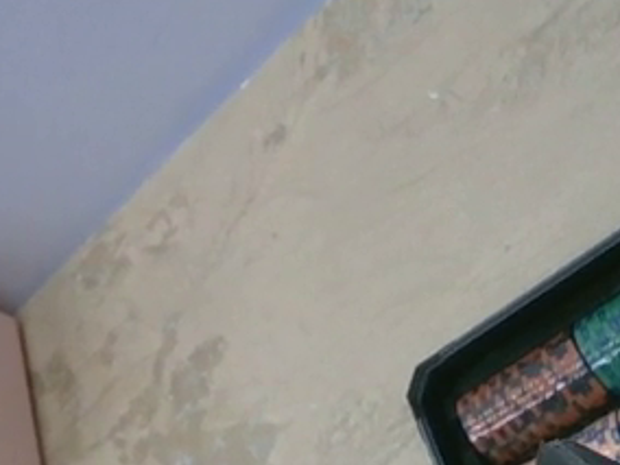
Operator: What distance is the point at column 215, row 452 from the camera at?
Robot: Approximately 25 in.
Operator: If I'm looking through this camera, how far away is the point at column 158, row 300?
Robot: That's 28 in.
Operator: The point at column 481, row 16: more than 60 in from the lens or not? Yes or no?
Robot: No.
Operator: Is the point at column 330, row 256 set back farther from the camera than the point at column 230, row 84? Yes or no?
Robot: No.
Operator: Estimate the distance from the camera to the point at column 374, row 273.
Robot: Roughly 23 in.
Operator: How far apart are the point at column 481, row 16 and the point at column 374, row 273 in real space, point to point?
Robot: It's about 7 in.
